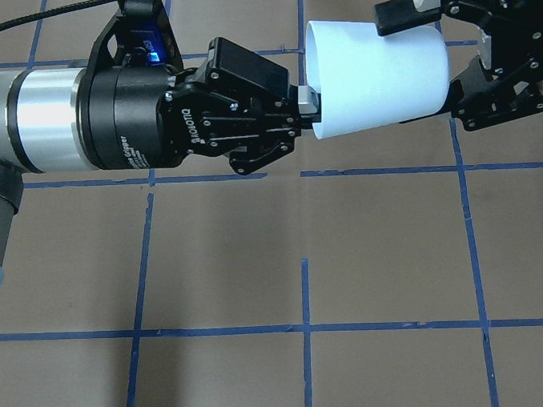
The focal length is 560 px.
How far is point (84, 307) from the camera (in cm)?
81.7
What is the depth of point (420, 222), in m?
0.838
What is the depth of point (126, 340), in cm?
79.5
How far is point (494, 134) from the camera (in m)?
0.898
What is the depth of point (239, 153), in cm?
43.6
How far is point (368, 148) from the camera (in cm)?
89.9
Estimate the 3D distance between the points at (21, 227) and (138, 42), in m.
0.556
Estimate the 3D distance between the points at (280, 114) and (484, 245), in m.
0.544
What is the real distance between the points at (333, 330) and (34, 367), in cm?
42.0
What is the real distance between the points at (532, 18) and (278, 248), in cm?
56.3
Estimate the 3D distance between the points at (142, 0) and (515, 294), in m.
0.640
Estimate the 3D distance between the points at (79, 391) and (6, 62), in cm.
59.9
